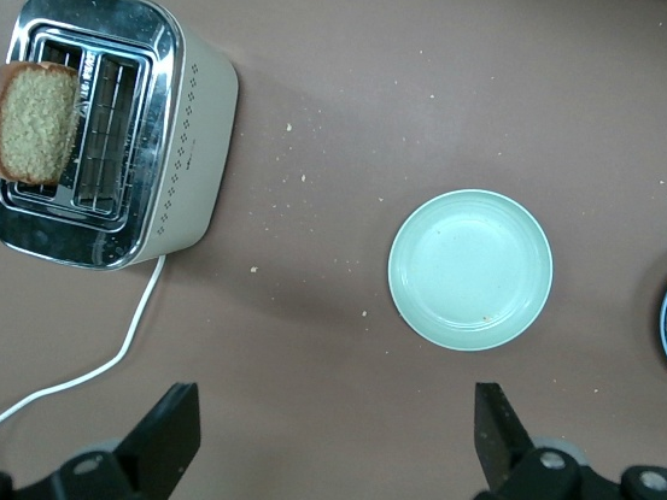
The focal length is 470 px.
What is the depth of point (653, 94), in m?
0.571
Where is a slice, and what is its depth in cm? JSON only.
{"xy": [28, 113], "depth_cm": 38.6}
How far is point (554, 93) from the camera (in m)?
0.574
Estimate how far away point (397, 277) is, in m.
0.579
